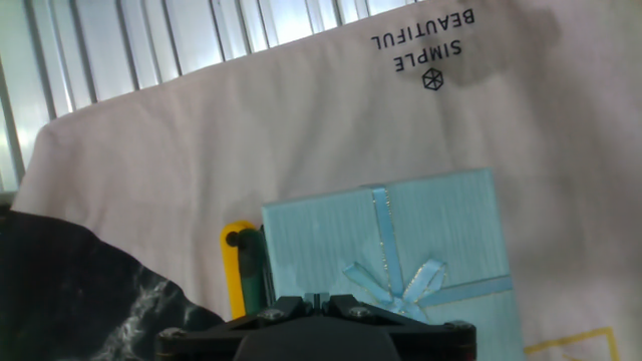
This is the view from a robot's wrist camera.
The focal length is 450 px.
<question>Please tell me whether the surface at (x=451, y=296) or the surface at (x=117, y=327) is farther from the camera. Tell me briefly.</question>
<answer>The surface at (x=117, y=327) is the more distant one.</answer>
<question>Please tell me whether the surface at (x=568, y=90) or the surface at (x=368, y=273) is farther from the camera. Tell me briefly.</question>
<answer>The surface at (x=568, y=90) is the more distant one.</answer>
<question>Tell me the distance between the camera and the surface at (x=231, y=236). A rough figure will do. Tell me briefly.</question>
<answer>Around 35 cm.</answer>
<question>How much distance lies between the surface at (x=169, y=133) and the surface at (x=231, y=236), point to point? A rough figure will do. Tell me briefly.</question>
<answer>It comes to 10 cm.</answer>
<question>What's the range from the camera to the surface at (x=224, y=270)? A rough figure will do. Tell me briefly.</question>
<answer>38 cm.</answer>
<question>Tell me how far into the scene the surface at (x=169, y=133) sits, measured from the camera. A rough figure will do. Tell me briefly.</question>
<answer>Approximately 38 cm.</answer>
